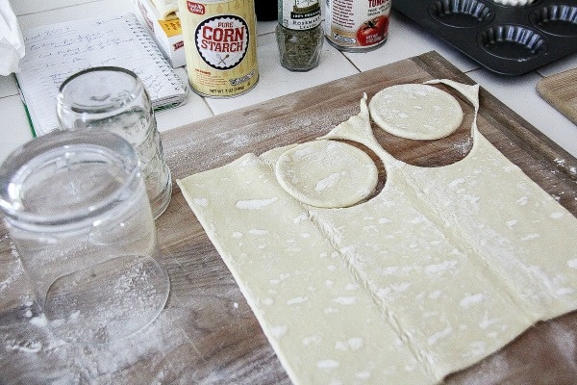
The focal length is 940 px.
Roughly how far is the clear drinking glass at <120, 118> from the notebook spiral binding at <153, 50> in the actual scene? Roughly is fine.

240 mm

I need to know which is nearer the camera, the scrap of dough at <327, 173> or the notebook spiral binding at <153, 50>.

the scrap of dough

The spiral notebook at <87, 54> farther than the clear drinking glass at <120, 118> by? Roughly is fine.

220 mm

